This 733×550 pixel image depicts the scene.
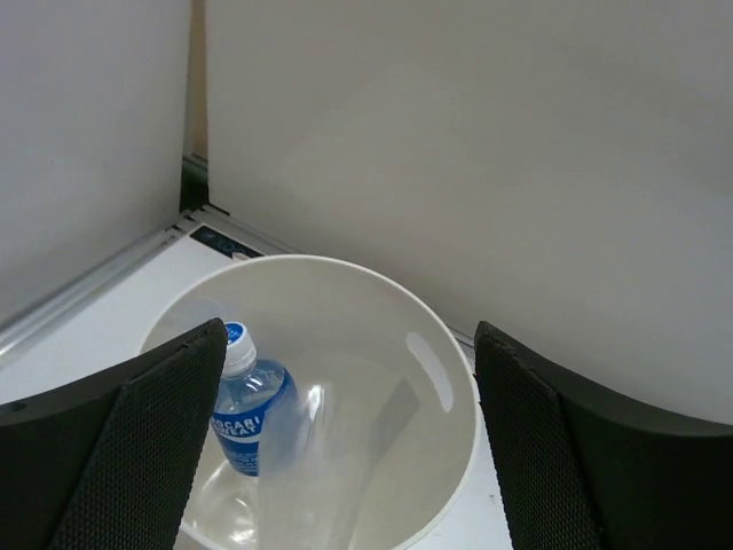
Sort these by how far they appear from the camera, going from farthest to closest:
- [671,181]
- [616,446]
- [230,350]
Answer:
[671,181] → [230,350] → [616,446]

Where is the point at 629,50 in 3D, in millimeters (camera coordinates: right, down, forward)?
(222, -195, 375)

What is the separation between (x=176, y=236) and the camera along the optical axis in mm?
649

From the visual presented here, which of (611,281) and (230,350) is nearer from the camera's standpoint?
(230,350)

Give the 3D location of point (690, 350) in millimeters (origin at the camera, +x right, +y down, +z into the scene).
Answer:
(372, 79, 511)

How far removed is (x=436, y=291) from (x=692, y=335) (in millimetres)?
299

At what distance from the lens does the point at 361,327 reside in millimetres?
348

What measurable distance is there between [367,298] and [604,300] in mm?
331

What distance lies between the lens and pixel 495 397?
0.121 m

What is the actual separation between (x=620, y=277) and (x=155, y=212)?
0.632m

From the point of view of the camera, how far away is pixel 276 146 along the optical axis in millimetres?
591

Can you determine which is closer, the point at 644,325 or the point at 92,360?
the point at 92,360

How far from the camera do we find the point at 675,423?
0.067 metres

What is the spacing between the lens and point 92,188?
540 mm

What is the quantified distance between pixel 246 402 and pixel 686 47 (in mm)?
436

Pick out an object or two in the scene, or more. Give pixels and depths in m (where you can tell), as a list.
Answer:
- blue-label bottle (243, 425): 0.293 m
- bin (441, 345): 0.298 m
- plain clear bottle (310, 470)

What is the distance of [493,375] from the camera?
0.124m

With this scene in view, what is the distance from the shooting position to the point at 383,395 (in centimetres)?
35.4
